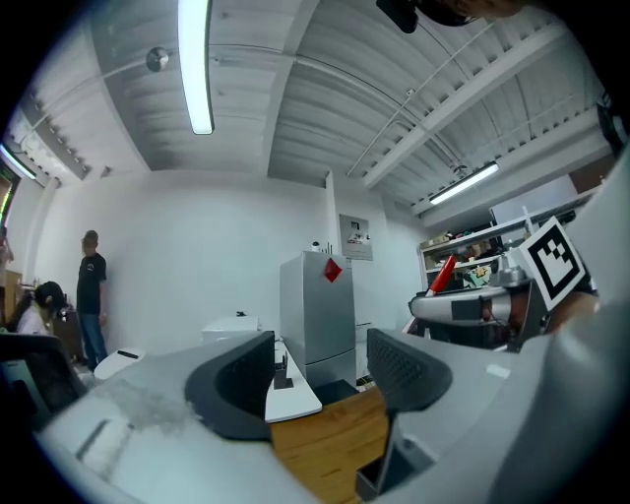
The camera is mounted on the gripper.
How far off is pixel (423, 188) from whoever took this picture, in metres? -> 2.23 metres
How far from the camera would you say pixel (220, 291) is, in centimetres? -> 131 centimetres
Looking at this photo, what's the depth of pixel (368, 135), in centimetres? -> 140 centimetres
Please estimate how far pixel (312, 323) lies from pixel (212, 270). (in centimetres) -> 113 centimetres
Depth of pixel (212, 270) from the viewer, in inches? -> 52 inches
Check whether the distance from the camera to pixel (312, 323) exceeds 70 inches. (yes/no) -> no
